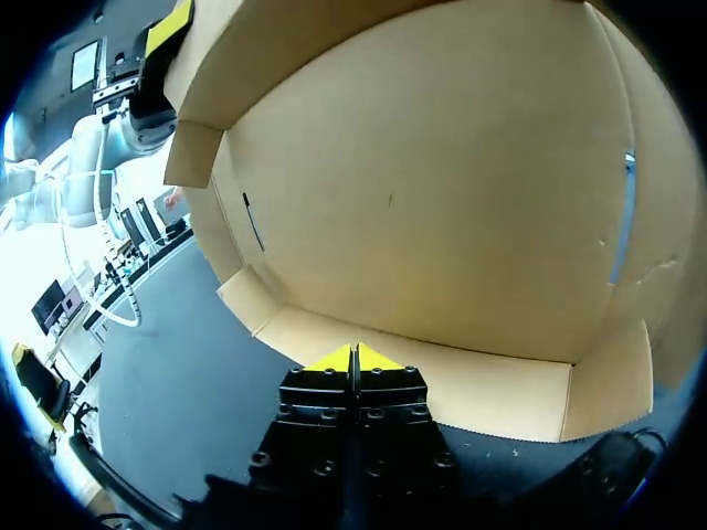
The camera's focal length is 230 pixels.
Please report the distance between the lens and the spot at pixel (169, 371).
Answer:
around 13.3 cm
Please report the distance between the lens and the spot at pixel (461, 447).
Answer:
around 6.3 cm
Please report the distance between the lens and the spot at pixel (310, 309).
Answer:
around 15.9 cm
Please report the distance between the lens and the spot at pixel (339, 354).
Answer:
around 9.9 cm
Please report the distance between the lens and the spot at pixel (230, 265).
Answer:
around 18.8 cm
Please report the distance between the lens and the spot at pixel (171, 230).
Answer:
around 102.0 cm
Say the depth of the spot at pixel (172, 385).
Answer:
around 11.9 cm
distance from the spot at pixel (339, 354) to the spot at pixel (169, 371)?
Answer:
around 16.0 cm
